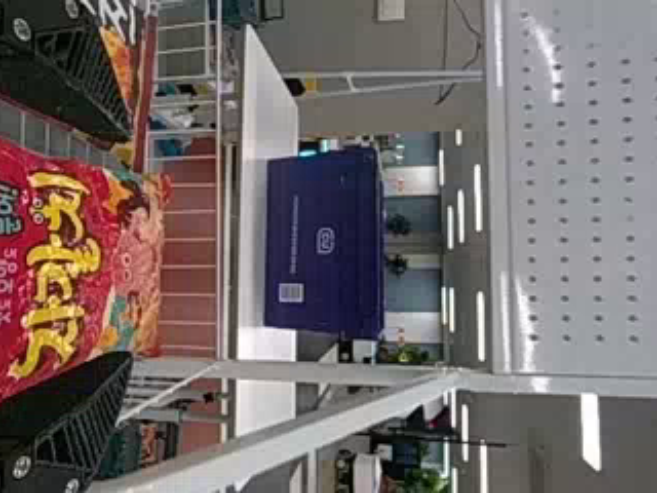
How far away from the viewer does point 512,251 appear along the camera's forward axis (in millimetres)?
392

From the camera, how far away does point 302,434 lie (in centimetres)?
25.0

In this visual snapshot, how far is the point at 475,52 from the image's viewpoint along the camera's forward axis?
6.712ft

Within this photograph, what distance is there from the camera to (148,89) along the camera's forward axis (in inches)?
16.65

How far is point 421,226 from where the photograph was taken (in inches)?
345.03

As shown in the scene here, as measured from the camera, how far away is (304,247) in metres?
1.265

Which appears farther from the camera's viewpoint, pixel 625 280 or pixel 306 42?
pixel 306 42

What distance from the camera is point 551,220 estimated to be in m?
0.388

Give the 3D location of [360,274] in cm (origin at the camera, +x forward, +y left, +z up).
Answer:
(121.6, -8.4, -7.5)

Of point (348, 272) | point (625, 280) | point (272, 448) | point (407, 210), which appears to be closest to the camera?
point (272, 448)

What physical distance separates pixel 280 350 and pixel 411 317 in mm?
7851

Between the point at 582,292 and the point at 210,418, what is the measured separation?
1.180 m

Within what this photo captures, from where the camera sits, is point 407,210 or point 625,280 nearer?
point 625,280

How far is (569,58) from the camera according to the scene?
15.44 inches

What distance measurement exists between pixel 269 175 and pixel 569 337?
104.9cm

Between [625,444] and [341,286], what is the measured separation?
9.390 ft

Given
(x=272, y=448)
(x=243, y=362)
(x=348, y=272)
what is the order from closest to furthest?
(x=272, y=448) → (x=243, y=362) → (x=348, y=272)

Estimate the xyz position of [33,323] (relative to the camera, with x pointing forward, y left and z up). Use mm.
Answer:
(257, 178, -46)

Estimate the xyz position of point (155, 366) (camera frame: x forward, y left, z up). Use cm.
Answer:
(42.9, 17.1, -11.8)

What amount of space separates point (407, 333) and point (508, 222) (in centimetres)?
886.4

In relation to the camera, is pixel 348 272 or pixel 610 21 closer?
pixel 610 21

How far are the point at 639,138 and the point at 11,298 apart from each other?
18.74 inches

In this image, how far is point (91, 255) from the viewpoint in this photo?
11.67 inches
